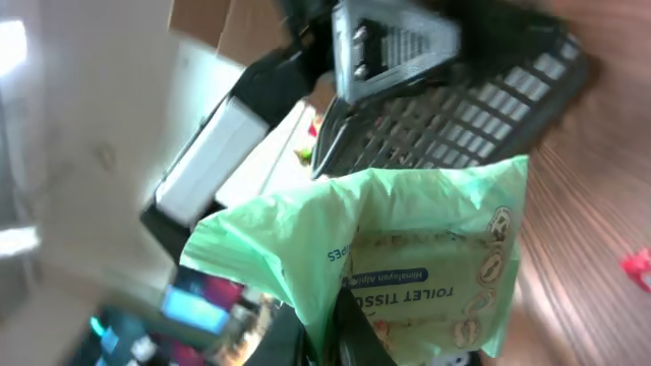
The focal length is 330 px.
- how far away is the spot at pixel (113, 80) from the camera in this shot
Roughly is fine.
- about 9 ft
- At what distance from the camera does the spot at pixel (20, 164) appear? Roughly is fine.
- about 10 ft
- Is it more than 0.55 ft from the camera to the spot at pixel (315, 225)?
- no
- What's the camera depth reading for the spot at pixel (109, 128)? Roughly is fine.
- about 10 ft
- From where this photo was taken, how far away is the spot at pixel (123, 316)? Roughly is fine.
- about 12 ft
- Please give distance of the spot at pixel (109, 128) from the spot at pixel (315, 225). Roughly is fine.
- about 11 ft
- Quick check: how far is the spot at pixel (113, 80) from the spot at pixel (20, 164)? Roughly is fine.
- about 4 ft
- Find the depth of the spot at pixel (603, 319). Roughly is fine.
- about 1 ft
